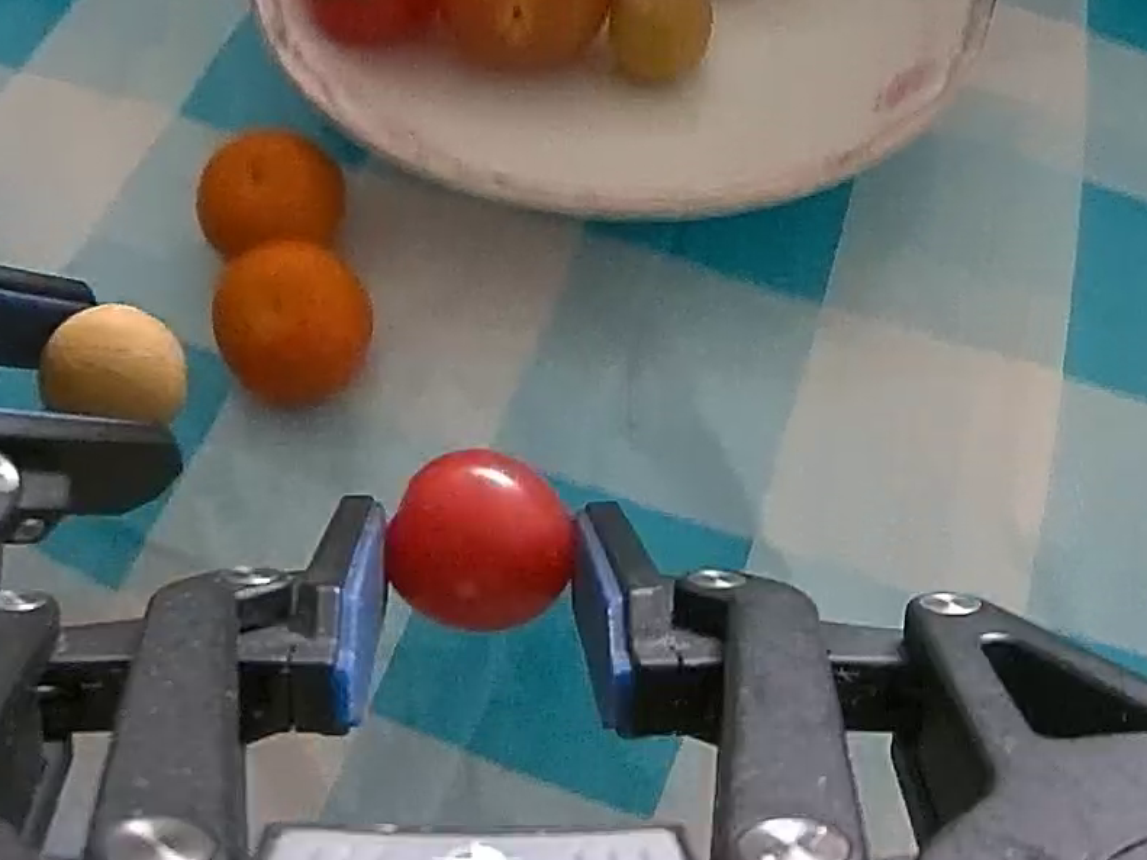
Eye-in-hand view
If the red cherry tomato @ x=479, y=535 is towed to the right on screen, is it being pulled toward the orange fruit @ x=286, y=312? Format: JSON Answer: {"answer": "no"}
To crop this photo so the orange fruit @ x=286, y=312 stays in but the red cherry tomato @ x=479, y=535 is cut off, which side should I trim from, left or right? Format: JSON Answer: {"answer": "right"}
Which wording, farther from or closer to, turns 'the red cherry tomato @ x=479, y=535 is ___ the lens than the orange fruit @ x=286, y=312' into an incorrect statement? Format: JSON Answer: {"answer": "farther from"}
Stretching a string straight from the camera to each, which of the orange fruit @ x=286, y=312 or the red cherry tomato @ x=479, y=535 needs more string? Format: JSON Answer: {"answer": "the orange fruit"}
